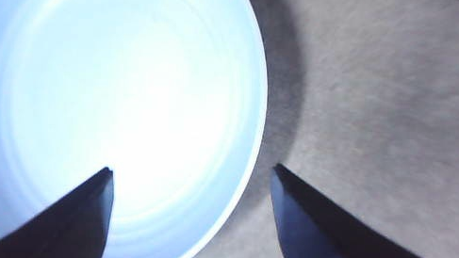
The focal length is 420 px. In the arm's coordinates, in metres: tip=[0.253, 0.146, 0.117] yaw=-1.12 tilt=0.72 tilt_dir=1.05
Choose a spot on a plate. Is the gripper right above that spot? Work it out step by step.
Plate: at (109, 98)
Spot straight below the gripper: (276, 176)
Gap right in the image ≈ -0.097 m
Gap up in the image ≈ 0.043 m
Image right, in the arm's axes = (cos(yaw), sin(yaw)) = (cos(-1.12), sin(-1.12)) = (0.436, -0.900)
Image up, in the arm's axes = (-sin(yaw), cos(yaw)) = (0.900, 0.436)
Move = gap right × image right + gap up × image up = -0.097 × (0.436, -0.900) + 0.043 × (0.900, 0.436) = (-0.004, 0.106) m
Goal = tip + move = (0.253, 0.146) + (-0.004, 0.106) = (0.249, 0.252) m
Distance to move = √((-0.004)² + 0.106²) = 0.106 m
Lined up (within 0.02 m)? 0.106 ≥ 0.02, so no
